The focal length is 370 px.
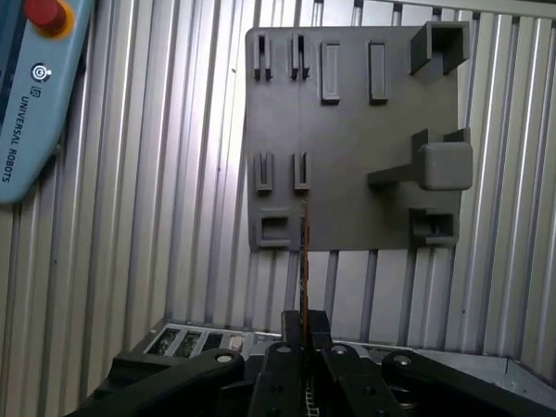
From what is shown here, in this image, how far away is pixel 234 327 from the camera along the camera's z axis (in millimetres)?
361

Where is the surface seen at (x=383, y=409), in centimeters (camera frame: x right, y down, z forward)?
(2.3, 4.4, 8.0)

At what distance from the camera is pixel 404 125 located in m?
0.354

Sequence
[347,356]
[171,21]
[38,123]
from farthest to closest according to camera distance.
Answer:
[171,21], [38,123], [347,356]

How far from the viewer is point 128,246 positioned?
0.356 metres

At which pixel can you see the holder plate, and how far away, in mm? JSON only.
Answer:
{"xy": [347, 151], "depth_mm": 354}

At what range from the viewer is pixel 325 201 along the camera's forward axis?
356mm

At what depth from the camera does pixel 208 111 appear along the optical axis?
0.356 meters

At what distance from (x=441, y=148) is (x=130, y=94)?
0.286m

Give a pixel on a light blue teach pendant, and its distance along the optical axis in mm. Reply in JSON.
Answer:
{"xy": [17, 88], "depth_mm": 318}

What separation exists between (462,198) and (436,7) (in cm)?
19.1

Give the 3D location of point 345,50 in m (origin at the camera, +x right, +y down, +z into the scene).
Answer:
(0.064, -0.151, 0.350)

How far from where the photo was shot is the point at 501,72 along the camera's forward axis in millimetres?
364

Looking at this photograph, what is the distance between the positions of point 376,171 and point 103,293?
0.293 m

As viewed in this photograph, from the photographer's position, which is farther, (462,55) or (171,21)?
(171,21)

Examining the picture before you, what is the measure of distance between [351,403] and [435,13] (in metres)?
0.400

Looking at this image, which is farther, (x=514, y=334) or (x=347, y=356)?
(x=514, y=334)

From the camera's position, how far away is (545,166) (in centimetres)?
36.7

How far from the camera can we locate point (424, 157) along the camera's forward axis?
22.2 cm
